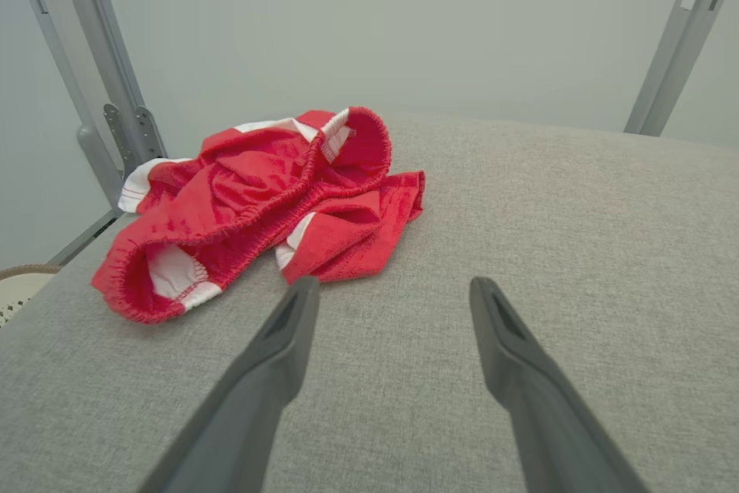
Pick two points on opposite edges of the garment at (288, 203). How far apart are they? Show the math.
Real span ~ 17.9 cm
Edges: (113, 242), (423, 173)
Apparent span = sqrt((423 - 113)**2 + (242 - 173)**2) = 318 px
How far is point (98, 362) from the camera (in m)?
0.187
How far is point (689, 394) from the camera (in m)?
0.172
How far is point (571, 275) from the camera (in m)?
0.223
